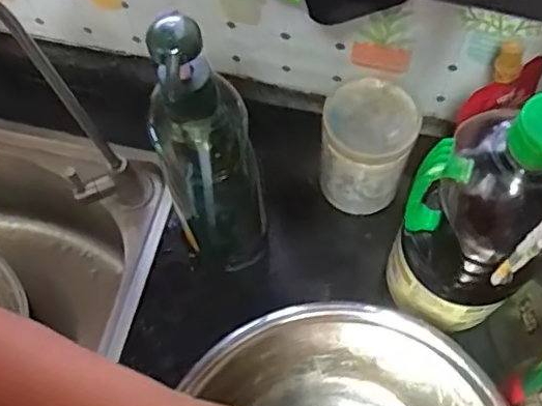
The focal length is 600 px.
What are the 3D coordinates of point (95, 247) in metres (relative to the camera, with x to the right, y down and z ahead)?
(-0.230, 0.059, 0.812)

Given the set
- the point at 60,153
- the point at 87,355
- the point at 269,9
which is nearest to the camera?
the point at 87,355

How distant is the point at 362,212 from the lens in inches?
23.81

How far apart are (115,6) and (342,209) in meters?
0.286

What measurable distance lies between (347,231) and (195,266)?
0.506 feet

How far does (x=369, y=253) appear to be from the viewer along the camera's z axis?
0.590 meters

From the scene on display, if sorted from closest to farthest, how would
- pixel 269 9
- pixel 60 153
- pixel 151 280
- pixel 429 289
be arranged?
pixel 429 289, pixel 269 9, pixel 151 280, pixel 60 153

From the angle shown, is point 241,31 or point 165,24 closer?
point 165,24

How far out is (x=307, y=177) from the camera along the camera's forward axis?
68.8 cm

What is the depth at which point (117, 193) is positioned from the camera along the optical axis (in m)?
0.628

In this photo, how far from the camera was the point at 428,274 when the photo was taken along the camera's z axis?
1.502ft

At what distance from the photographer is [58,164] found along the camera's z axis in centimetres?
68.1

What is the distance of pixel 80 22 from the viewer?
0.607 m

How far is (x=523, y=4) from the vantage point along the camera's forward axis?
195 millimetres

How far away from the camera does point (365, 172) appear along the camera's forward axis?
20.51 inches

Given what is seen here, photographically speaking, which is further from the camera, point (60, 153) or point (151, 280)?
point (60, 153)

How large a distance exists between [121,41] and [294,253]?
0.890 ft

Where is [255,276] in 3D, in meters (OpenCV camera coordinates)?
(-0.015, 0.072, 0.592)

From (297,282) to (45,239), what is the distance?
40.1cm

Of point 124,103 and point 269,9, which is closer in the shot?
point 269,9

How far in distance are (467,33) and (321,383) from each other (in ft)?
1.062

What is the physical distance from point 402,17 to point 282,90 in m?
0.163

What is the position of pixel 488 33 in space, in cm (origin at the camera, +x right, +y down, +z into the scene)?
(17.4, -13.5, 48.0)
